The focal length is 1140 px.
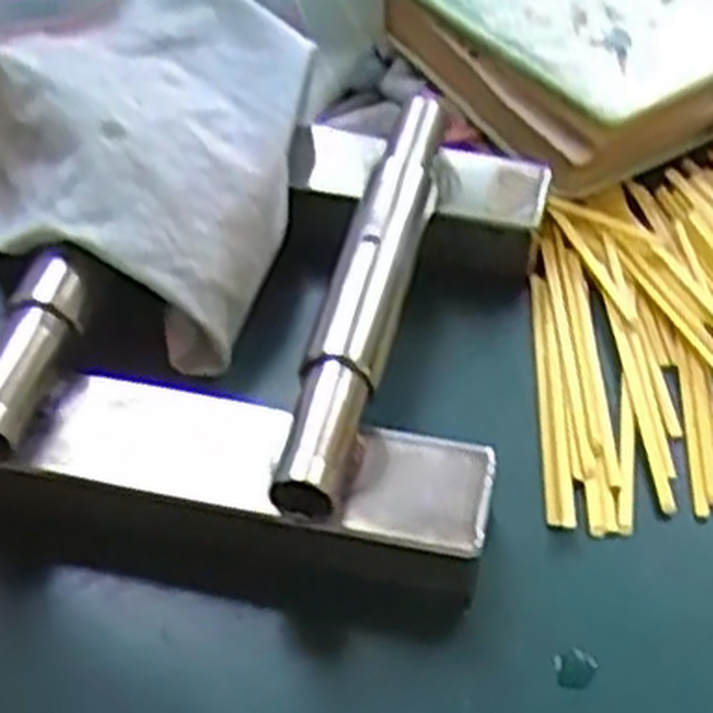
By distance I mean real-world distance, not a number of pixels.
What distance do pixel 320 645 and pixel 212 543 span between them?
0.140ft

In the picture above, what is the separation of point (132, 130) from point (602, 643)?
217 mm

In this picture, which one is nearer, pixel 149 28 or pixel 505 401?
pixel 505 401

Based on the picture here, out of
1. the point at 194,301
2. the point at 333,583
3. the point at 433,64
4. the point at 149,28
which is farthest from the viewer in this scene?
the point at 433,64

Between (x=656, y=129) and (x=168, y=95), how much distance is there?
7.53 inches

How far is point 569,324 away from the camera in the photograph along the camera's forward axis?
0.40 meters

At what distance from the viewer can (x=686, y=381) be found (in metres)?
0.39

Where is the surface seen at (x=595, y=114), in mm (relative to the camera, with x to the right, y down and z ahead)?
(89, -90, 426)

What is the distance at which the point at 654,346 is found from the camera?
39.6cm

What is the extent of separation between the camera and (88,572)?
0.34 metres

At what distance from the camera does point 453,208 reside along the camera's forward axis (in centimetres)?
41.0

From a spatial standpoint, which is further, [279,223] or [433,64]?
[433,64]

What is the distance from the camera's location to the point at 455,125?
46.3 cm

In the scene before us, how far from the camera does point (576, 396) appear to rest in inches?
14.93

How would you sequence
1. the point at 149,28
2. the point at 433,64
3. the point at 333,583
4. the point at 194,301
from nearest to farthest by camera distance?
the point at 333,583
the point at 194,301
the point at 149,28
the point at 433,64

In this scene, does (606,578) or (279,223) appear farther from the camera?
(279,223)

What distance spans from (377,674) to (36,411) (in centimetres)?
12.5

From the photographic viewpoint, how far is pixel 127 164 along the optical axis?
1.212ft

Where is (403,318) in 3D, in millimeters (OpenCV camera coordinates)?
(15, -12, 367)

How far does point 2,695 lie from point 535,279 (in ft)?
0.75

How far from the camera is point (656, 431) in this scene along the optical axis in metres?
0.37

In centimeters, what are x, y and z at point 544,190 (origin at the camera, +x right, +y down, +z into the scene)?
(7.0, -6.2, 42.5)

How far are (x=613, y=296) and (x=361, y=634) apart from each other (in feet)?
0.53
